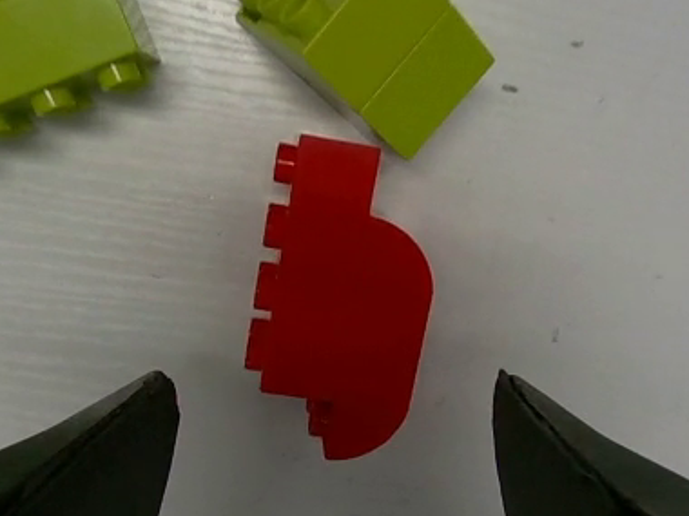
Query: need to line the fingers up with the green brick located at (x=448, y=60), which way, left or right?
Result: Right.
Query: Along the tool's pointing axis, how far past the tip is the green brick located at (x=448, y=60), in inches?
Result: Approx. 2.5 inches.
Query: How far is the green lego located at (x=9, y=11) beyond where the jaws currently end, along the gripper axis, in inches?
Result: Approx. 2.4 inches.
